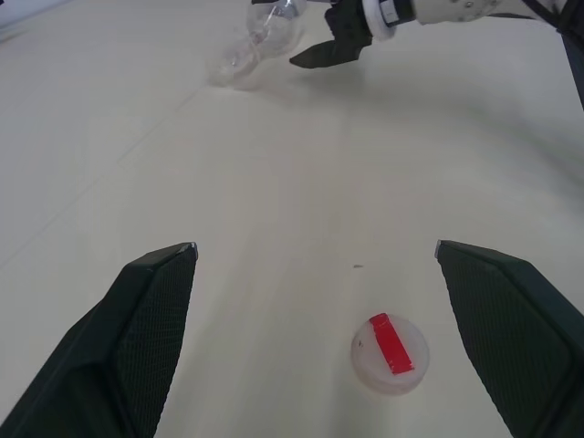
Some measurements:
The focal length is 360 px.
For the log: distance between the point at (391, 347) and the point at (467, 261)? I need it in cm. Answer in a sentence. The Euclidean distance from the point at (391, 347) to the point at (467, 261) measures 13.1 centimeters.
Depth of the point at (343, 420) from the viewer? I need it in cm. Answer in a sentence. Looking through the camera, the point at (343, 420) is about 18.1 centimeters away.
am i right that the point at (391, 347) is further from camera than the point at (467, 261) Yes
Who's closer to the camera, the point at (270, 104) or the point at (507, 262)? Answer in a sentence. Comparing the point at (270, 104) with the point at (507, 262), the nearer to the camera is the point at (507, 262).
